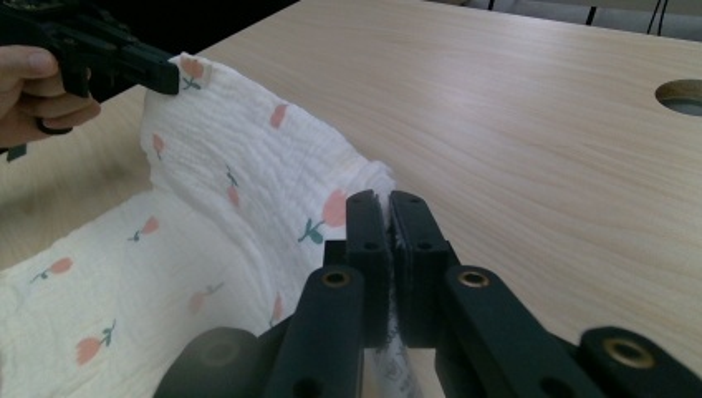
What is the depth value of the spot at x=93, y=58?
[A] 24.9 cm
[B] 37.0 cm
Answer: [A]
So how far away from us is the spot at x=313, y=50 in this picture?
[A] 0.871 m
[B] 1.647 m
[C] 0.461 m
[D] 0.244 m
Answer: [C]
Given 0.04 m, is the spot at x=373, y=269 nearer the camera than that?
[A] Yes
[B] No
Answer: [B]
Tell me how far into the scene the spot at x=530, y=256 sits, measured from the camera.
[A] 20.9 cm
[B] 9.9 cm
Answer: [A]
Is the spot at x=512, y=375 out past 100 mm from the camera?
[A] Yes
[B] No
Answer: [B]
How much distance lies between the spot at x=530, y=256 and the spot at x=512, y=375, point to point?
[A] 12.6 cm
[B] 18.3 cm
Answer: [B]
